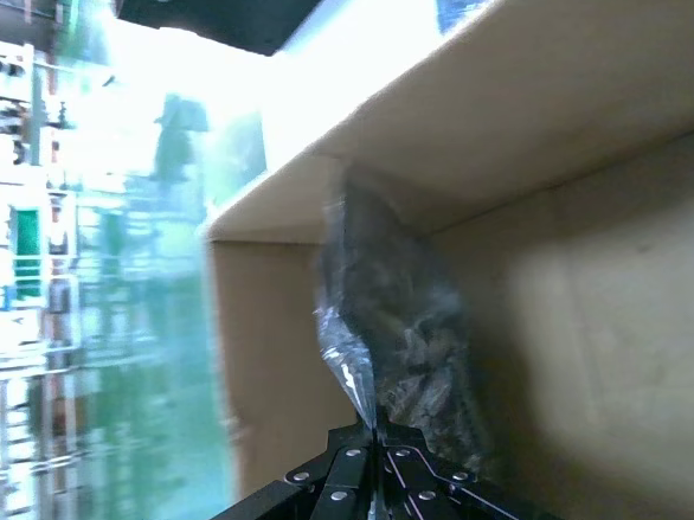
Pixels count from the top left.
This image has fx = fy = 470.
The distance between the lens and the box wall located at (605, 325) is 24.2 centimetres.
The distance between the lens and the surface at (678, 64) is 15.5 centimetres.
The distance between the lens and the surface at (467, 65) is 13.8 centimetres.
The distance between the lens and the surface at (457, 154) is 20.0 centimetres.
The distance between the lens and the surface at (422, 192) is 24.2 centimetres.
